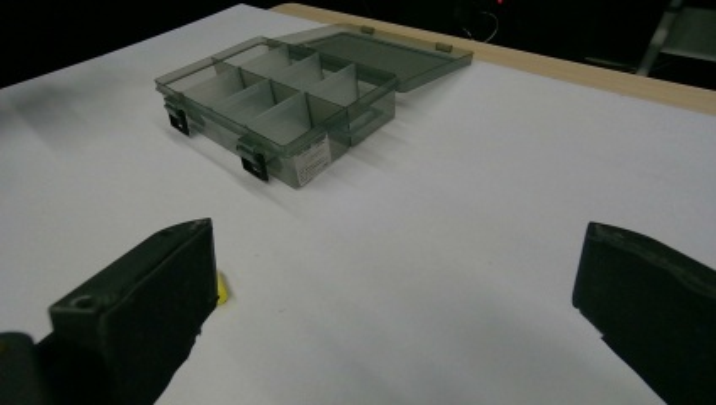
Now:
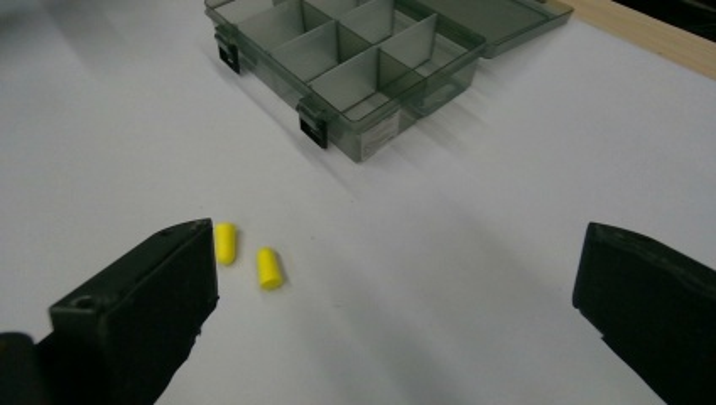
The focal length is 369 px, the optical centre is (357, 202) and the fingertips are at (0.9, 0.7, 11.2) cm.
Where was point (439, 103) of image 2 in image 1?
[366, 130]
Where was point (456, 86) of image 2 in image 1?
[376, 112]
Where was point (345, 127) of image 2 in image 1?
[278, 154]
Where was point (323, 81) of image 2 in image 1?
[258, 122]
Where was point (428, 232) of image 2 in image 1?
[366, 236]
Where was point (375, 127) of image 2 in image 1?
[307, 151]
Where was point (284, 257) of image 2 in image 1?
[229, 276]
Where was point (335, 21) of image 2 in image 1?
[268, 79]
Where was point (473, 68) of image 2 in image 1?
[392, 102]
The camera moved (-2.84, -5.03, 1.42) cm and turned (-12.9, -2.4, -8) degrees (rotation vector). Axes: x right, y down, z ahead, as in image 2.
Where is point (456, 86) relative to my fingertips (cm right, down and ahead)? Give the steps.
Same point in image 1: (376, 112)
Lens distortion: small
Without the rotation = (376, 112) rotated by (12.9, 2.4, 8) degrees = (413, 22)
Disparity in y = 22 - 86 = -64 px
Pixels from centre = 22 - 202 = -180 px
Depth = (focal length × move down - pixels from centre × move ahead) / disparity = (369 × (-5.03) - (-180) × 1.42) / (-64) = (-1856.07 - (-255.6)) / (-64) = -1600.47 / (-64) = 25.0 cm
Right of the camera = (x - centre x) × depth / focal length = (456 - 357) × 25.0 / 369 = 6.7 cm
Down from the camera = (y - centre y) × depth / focal length = (86 - 202) × 25.0 / 369 = -7.9 cm
Offset = (right, down, depth) - fingertips = (6.7, -7.9, 25.0) - (0.9, 0.7, 11.2) = (5.8, -8.6, 13.8) cm
Between the fingers? no
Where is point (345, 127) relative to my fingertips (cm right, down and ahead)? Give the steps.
Same point in image 1: (278, 154)
Lens distortion: small
Without the rotation = (278, 154) rotated by (12.9, 2.4, 8) degrees = (304, 56)
Disparity in y = 56 - 127 = -71 px
Pixels from centre = 56 - 202 = -146 px
Depth = (focal length × move down - pixels from centre × move ahead) / disparity = (369 × (-5.03) - (-146) × 1.42) / (-71) = (-1856.07 - (-207.32)) / (-71) = -1648.75 / (-71) = 23.2 cm
Right of the camera = (x - centre x) × depth / focal length = (345 - 357) × 23.2 / 369 = -0.8 cm
Down from the camera = (y - centre y) × depth / focal length = (127 - 202) × 23.2 / 369 = -4.7 cm
Offset = (right, down, depth) - fingertips = (-0.8, -4.7, 23.2) - (0.9, 0.7, 11.2) = (-1.7, -5.4, 12.0) cm
Between the fingers? no
